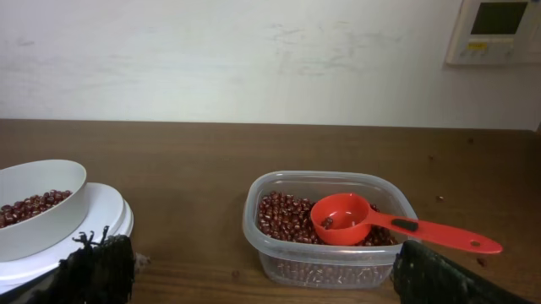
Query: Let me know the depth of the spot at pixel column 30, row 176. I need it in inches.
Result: 12 in
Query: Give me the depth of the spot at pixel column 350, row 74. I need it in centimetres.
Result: 57 cm
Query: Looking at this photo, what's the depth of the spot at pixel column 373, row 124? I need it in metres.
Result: 0.62 m
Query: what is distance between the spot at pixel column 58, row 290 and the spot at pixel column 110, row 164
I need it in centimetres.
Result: 47 cm
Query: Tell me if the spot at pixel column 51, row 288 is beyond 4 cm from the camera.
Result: yes
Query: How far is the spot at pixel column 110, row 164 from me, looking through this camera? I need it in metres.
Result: 0.48 m
